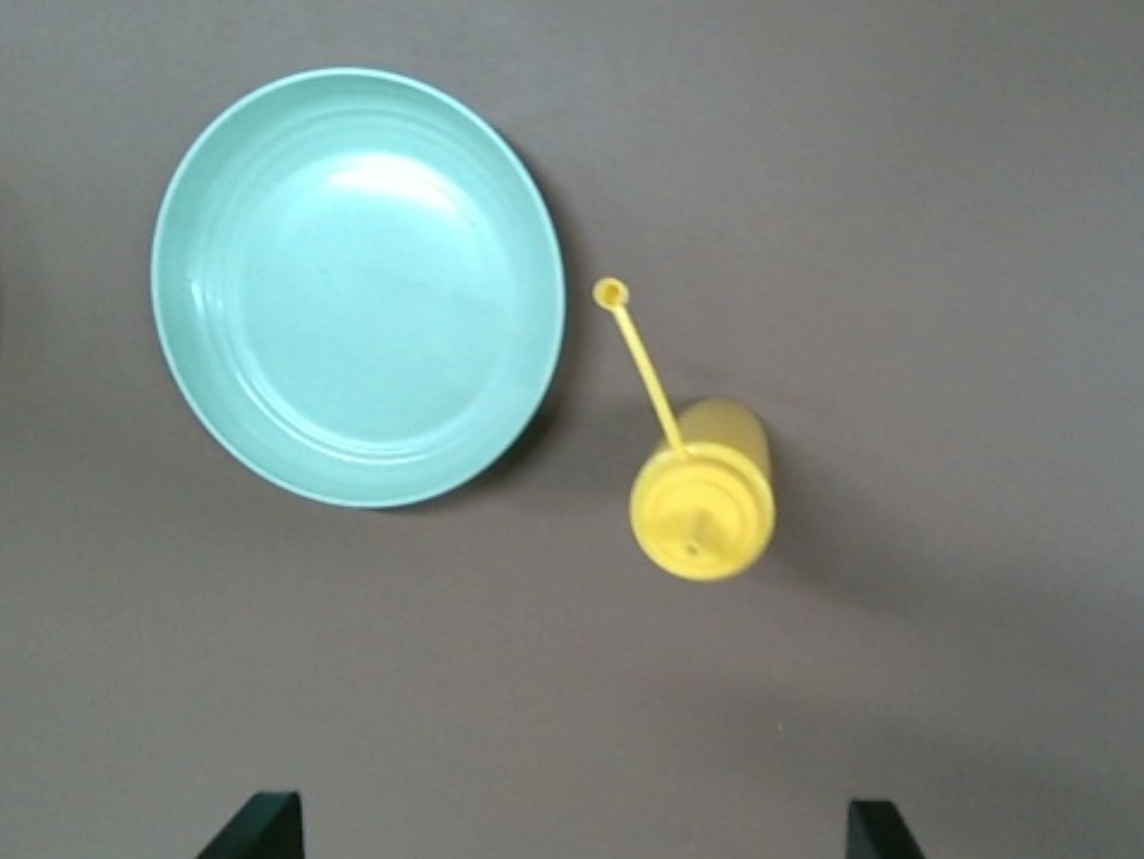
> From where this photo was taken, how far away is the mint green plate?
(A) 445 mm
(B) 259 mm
(A) 445 mm
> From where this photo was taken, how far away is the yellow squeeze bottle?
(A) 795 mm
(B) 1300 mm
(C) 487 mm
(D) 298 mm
(D) 298 mm
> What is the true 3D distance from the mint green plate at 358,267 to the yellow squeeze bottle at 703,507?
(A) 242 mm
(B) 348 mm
(A) 242 mm
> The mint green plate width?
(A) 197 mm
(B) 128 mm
(A) 197 mm
